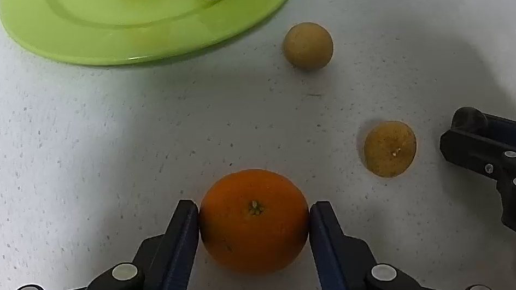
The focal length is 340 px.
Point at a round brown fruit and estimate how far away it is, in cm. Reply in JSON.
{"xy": [307, 45], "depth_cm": 17.1}
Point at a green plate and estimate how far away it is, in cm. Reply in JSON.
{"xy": [82, 15], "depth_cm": 18.5}
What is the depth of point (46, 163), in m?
0.140
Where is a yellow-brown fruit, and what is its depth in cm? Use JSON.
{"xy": [390, 148], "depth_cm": 14.2}
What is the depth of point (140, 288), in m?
0.071
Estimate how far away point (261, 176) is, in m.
0.117
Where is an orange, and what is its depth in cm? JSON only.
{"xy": [253, 220], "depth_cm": 10.4}
